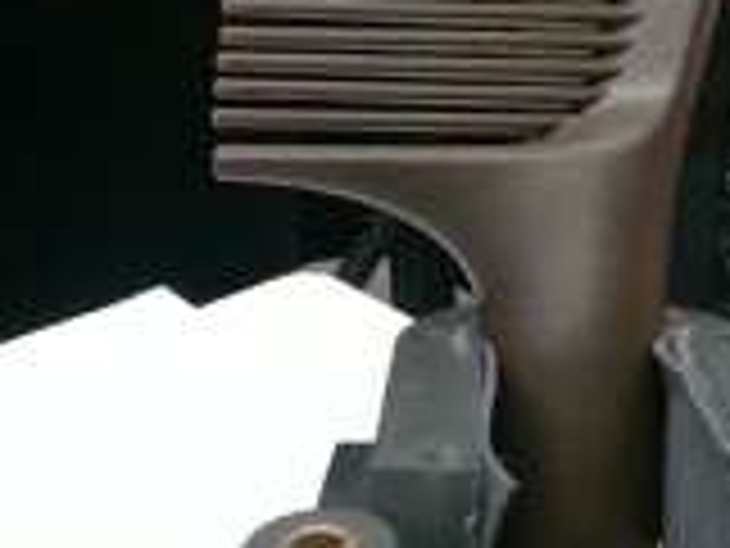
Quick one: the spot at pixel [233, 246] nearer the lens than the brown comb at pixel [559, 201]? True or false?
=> False.
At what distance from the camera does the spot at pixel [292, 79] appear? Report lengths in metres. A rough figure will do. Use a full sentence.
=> The camera is separated from the spot at pixel [292, 79] by 0.08 m.
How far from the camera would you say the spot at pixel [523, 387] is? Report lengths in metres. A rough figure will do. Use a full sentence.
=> In this image, the depth of the spot at pixel [523, 387] is roughly 0.09 m.
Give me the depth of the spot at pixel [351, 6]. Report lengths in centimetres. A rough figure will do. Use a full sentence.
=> Relative to the camera, the spot at pixel [351, 6] sits at a depth of 8 cm.
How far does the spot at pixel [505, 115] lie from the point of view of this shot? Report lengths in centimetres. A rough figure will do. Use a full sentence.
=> In this image, the depth of the spot at pixel [505, 115] is roughly 8 cm.
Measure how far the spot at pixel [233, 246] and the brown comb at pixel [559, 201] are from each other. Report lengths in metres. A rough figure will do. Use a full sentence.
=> The estimated distance from the brown comb at pixel [559, 201] to the spot at pixel [233, 246] is 0.74 m.
